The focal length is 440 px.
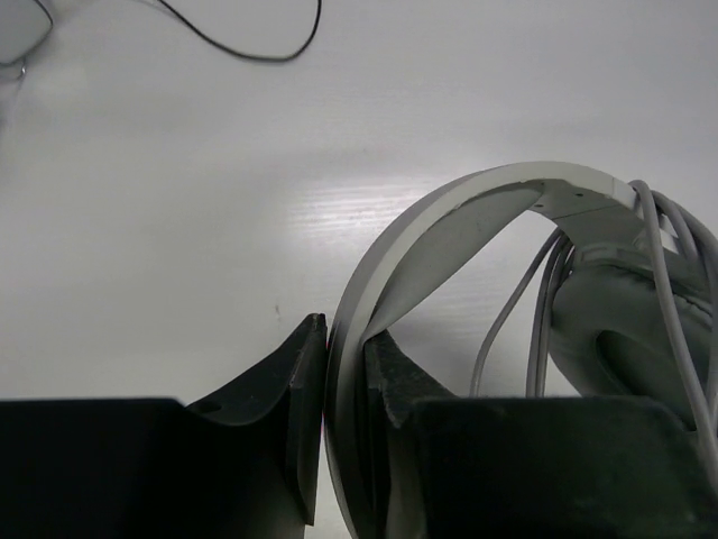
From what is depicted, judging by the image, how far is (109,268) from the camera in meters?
0.282

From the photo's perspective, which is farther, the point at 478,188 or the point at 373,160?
the point at 373,160

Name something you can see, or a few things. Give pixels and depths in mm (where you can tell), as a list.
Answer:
- cable [505,310]
- headphones [606,270]: 176 mm
- dark cord [244,55]
- table [168,226]: 292 mm
- pale ear cup [611,371]: 194 mm

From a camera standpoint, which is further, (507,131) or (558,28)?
(558,28)

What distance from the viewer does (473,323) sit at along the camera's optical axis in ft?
1.044

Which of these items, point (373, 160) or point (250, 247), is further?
point (373, 160)

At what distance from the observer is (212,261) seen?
0.294 meters

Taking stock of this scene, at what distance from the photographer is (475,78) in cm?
35.3

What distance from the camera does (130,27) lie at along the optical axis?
0.310 meters

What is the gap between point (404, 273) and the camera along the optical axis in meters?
0.137

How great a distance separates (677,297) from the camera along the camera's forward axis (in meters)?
0.161

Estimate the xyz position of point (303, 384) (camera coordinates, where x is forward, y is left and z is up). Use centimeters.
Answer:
(8.7, 1.2, -2.2)

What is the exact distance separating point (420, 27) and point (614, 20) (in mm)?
184

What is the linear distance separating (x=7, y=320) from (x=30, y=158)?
0.105 meters

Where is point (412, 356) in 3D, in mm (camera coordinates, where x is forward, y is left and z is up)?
(307, -35, -56)

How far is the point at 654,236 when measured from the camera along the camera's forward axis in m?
0.156

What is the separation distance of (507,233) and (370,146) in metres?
0.123

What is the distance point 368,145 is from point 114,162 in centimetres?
17.6
